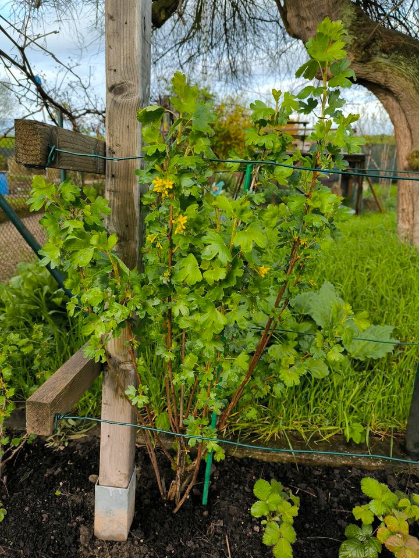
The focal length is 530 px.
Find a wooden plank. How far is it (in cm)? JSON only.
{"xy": [60, 393], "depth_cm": 117.3}
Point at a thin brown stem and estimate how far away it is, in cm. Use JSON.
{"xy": [142, 432], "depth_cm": 145.4}
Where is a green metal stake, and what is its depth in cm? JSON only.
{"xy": [214, 416], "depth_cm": 135.9}
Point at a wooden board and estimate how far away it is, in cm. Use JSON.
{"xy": [62, 139], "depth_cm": 110.8}
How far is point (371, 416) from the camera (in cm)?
182.7
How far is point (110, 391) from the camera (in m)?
1.365
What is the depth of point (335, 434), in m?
1.812
